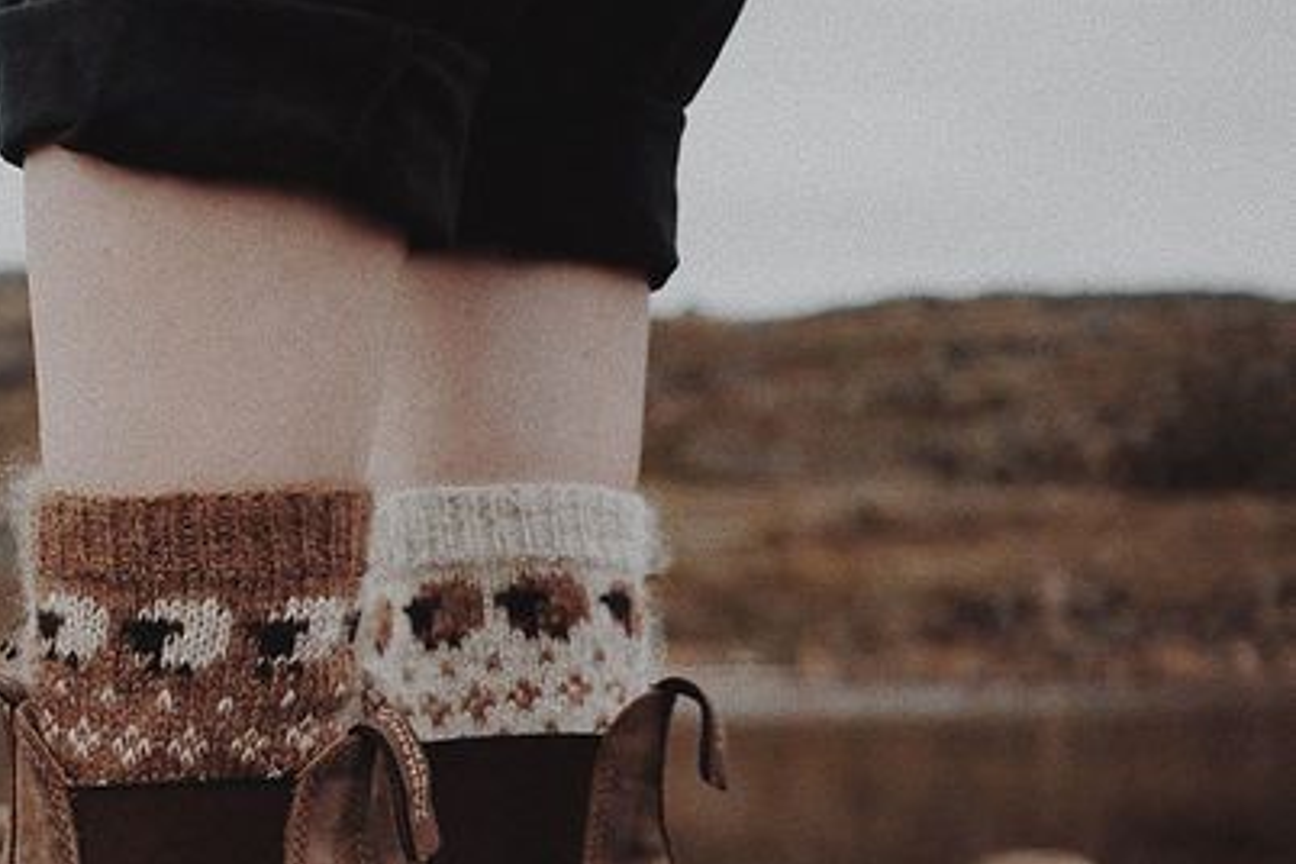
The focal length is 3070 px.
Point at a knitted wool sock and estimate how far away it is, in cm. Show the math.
Pixel: (191, 630)
Edge pixels: (24, 659), (356, 601)
Apparent size = √((356 - 24)² + (659 - 601)²) = 337 px
Real size ≈ 9.9 cm
Depth = focal length × real size / apparent size = 3070 × 9.9 / 337 = 90.2 cm
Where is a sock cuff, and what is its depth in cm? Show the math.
Pixel: (201, 540)
Edge pixels: (24, 540), (365, 540)
Apparent size = 365 - 24 = 341 px
Real size ≈ 9.9 cm
Depth = focal length × real size / apparent size = 3070 × 9.9 / 341 = 89.1 cm
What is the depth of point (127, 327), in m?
0.878
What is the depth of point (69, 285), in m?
0.886
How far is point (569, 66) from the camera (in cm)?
104.1
